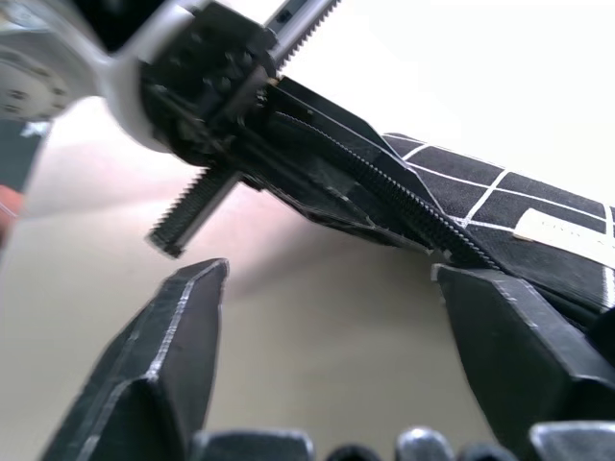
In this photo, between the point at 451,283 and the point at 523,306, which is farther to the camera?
the point at 451,283

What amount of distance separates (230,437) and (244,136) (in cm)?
9.6

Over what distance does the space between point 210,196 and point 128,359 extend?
8.3 centimetres

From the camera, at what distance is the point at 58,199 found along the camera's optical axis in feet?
0.757

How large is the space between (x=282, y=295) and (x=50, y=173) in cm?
18.9

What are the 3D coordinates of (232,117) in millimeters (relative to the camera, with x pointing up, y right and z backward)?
(36, -23, -122)

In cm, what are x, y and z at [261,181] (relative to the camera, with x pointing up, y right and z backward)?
(1.7, -1.4, -13.3)

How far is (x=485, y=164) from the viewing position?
15.9 cm

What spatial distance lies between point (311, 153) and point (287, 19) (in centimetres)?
4.4

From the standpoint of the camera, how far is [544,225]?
4.79 inches

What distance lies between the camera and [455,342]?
0.093 metres

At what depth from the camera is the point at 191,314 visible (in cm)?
7.4

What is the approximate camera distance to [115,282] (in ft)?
0.613

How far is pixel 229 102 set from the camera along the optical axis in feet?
0.386

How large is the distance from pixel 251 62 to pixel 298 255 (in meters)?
0.089

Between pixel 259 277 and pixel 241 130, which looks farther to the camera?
pixel 259 277

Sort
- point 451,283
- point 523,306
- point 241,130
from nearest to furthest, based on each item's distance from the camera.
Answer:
point 523,306 → point 451,283 → point 241,130

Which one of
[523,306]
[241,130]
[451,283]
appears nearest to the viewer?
[523,306]

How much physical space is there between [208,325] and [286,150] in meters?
0.065

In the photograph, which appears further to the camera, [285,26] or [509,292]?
[285,26]

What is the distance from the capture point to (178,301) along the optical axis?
72 mm

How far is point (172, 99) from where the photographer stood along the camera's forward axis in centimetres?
11.6

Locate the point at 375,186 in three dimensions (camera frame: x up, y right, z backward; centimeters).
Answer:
(1.3, 2.2, -11.5)
